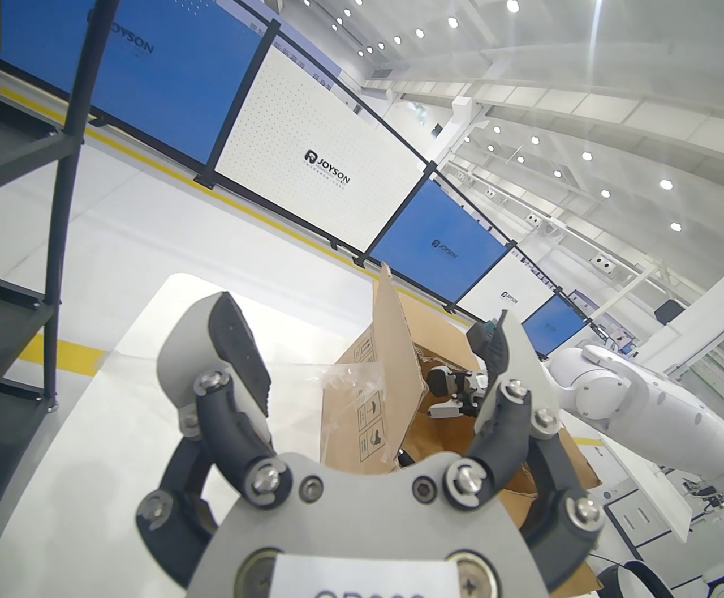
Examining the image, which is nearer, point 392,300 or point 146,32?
point 392,300

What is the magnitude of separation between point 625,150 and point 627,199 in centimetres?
127.5

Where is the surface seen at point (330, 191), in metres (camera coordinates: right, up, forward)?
(-0.317, 0.920, 2.278)

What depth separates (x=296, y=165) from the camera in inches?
82.36

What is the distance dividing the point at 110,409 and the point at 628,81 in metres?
9.211

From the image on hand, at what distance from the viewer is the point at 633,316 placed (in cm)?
633.9

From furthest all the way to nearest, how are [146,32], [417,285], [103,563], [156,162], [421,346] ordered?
[417,285]
[156,162]
[146,32]
[421,346]
[103,563]

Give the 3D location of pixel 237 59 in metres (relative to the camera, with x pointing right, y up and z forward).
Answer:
(-0.835, 1.528, 1.613)

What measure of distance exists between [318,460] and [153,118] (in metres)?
2.397

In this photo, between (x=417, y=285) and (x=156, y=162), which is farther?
(x=417, y=285)

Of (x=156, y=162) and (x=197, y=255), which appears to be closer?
(x=197, y=255)

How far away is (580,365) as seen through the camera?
0.388 metres

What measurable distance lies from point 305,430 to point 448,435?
335 mm

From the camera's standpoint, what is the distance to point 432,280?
10.306 ft

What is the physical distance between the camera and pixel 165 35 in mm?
1448

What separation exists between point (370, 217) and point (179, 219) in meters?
1.510

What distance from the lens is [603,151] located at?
21.114ft

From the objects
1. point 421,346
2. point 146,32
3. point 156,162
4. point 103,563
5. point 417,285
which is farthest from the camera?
point 417,285

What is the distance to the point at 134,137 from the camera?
177.2 cm

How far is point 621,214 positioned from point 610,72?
3.513 meters

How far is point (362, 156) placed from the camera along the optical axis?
7.087ft

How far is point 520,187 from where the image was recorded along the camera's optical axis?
810.6cm

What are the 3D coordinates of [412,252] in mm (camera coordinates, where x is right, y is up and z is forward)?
(466, 497, 2853)
